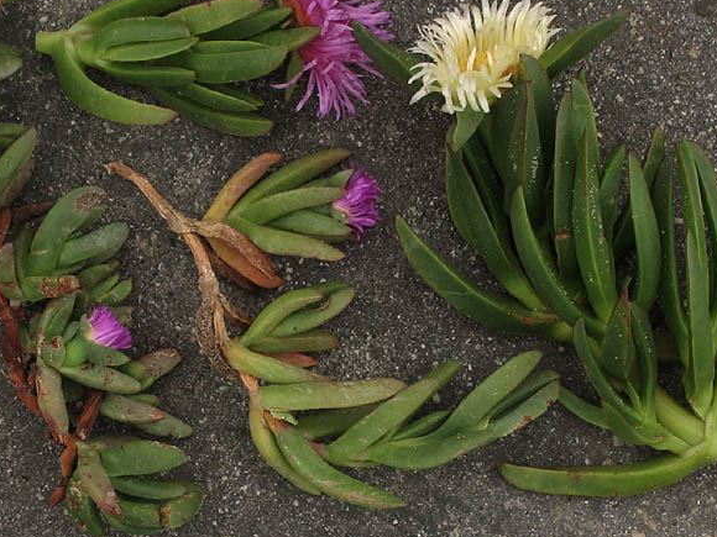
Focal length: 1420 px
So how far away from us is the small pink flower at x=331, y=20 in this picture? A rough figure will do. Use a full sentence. The depth of the small pink flower at x=331, y=20 is 677 mm.
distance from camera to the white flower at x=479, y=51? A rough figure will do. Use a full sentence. In camera coordinates, the white flower at x=479, y=51 has a depth of 651 mm.
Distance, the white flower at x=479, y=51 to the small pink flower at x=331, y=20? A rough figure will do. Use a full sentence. The white flower at x=479, y=51 and the small pink flower at x=331, y=20 are 74 mm apart.
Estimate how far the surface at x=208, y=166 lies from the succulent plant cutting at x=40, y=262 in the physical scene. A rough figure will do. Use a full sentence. The 3D distance between the succulent plant cutting at x=40, y=262 and the surface at x=208, y=166 comes to 99 mm.
